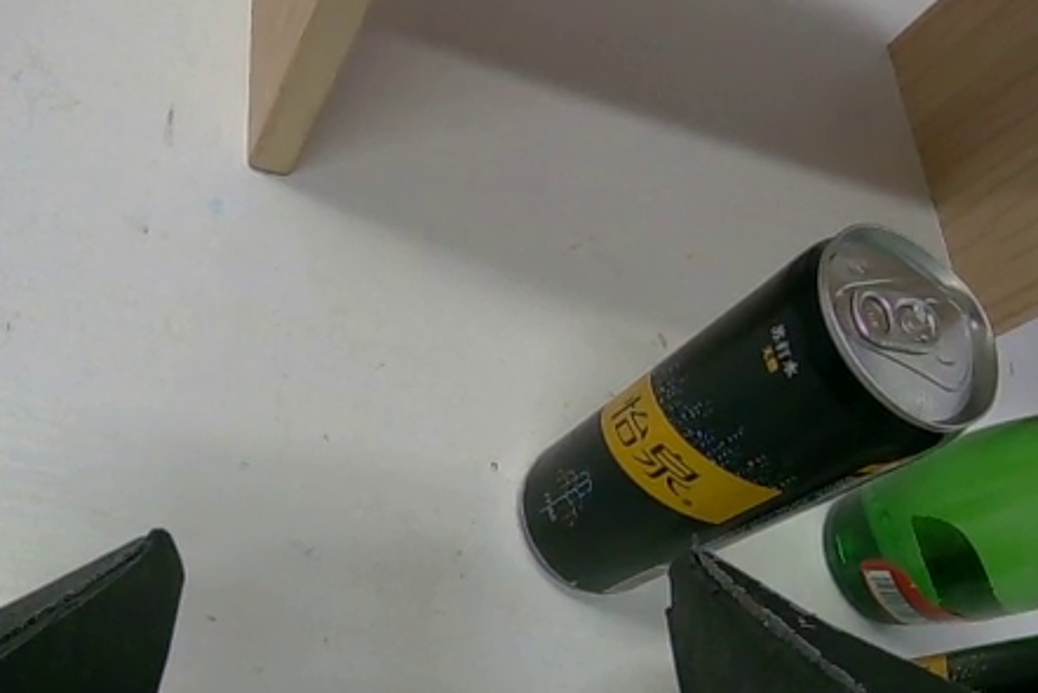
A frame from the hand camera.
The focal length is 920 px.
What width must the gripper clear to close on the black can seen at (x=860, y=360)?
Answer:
51 mm.
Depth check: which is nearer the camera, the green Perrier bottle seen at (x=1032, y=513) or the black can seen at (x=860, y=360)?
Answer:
The black can.
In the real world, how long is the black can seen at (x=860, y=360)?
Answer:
151 mm.
